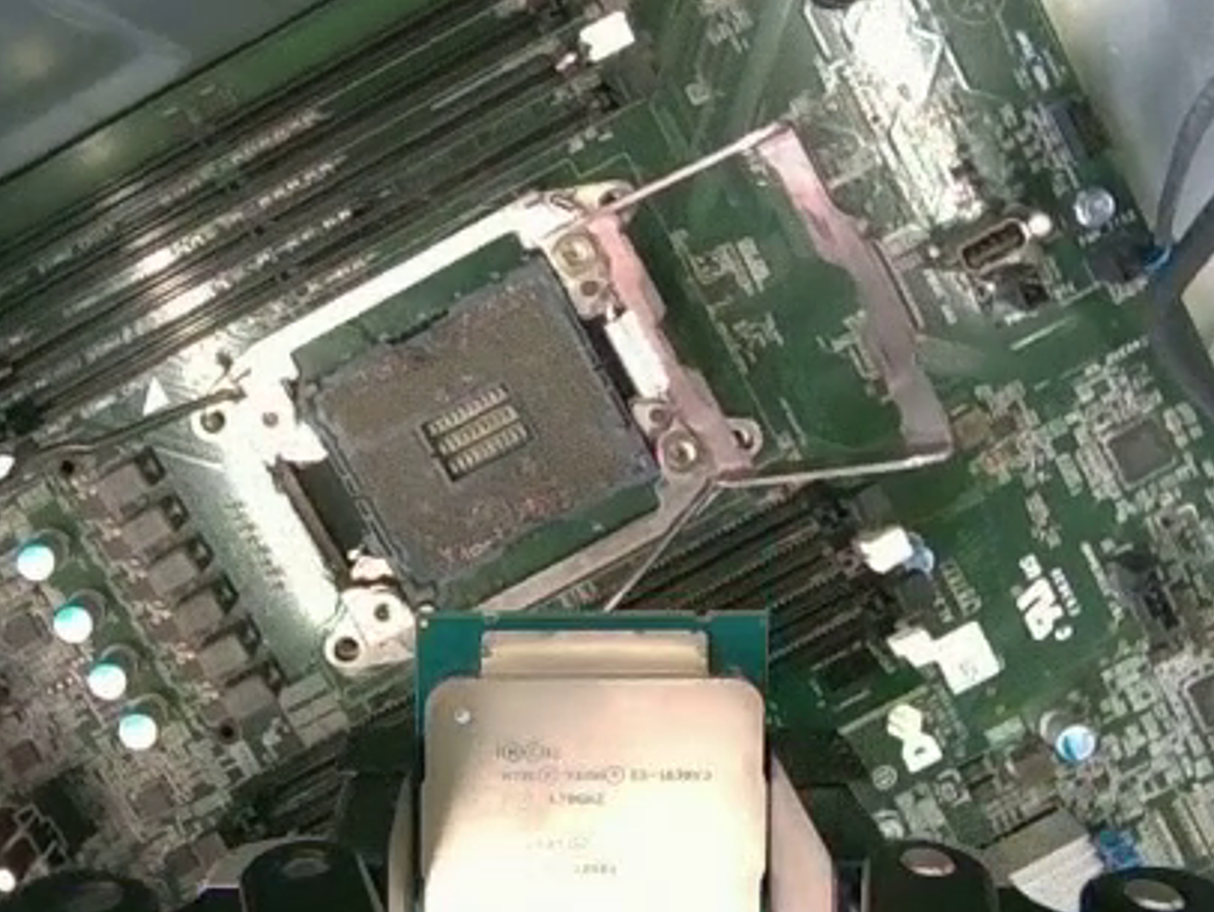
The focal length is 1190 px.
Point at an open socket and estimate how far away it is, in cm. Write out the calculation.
Pixel: (470, 441)
Opposite edges: (284, 494), (889, 270)
Size in the image = √((889 − 284)² + (494 − 270)²) = 645 px
Actual size ≈ 13.5 cm
Distance from the camera = focal length × actual size / size in the image = 1190 × 13.5 / 645 = 24.9 cm
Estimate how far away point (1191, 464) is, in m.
0.253
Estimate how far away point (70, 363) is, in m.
0.245
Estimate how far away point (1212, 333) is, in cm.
26.2
